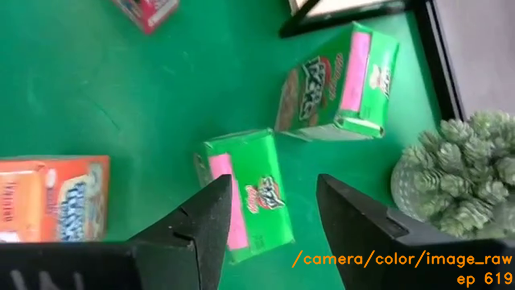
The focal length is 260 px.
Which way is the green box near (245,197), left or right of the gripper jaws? left
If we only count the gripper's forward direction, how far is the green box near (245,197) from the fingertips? roughly 26 mm
